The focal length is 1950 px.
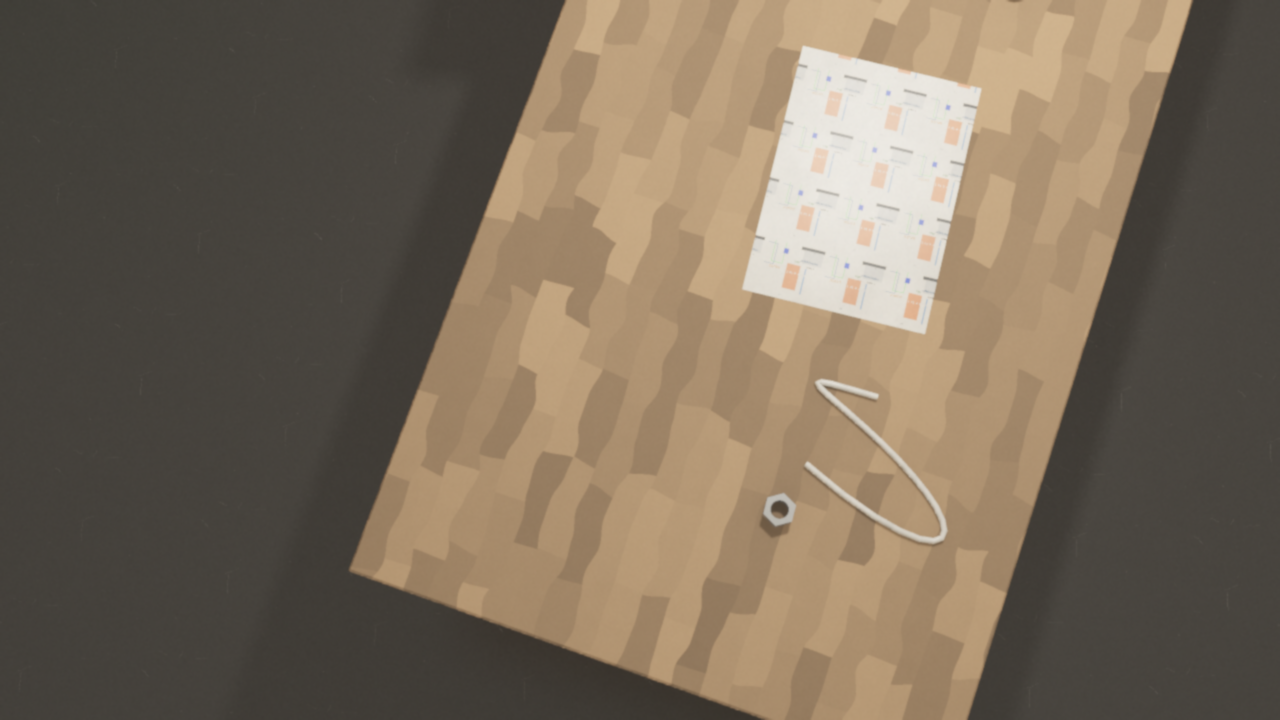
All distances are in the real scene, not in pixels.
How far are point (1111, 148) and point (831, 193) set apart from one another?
325 millimetres

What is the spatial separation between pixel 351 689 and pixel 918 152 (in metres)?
1.13

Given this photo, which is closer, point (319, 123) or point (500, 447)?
point (500, 447)

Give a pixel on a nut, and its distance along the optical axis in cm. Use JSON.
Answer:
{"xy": [783, 500], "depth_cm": 212.8}

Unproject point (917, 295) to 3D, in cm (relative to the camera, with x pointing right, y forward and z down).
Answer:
(31.2, 219.0, -7.2)

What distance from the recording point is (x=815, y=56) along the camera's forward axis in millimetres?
2246

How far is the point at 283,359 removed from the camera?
283.7cm

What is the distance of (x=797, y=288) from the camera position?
2192mm

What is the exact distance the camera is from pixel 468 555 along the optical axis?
2.13 m

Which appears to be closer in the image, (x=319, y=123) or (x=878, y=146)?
(x=878, y=146)

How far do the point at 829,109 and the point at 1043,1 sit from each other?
0.927ft

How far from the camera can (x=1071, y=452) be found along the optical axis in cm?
281.0

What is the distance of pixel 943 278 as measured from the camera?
2.19 metres

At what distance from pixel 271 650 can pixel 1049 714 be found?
1.10 m

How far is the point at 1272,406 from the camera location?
282.3 centimetres

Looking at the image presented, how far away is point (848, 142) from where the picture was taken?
2225mm

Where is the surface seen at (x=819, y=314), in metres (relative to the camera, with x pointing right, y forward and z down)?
(0.201, 2.186, -0.051)
